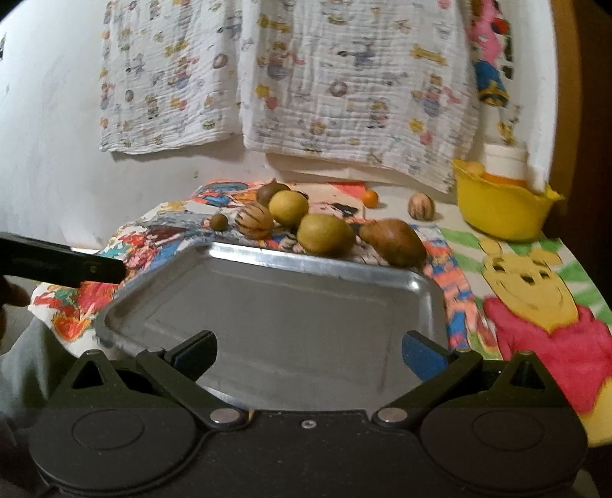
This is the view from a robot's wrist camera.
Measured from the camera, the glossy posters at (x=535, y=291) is 280 mm away.
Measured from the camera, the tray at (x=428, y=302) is 250 mm away.
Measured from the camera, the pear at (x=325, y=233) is 330 mm away.
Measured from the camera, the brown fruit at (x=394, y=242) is 320 mm away.
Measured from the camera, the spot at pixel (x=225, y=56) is 472 mm away.
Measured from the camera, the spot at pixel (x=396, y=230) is 322 mm away.
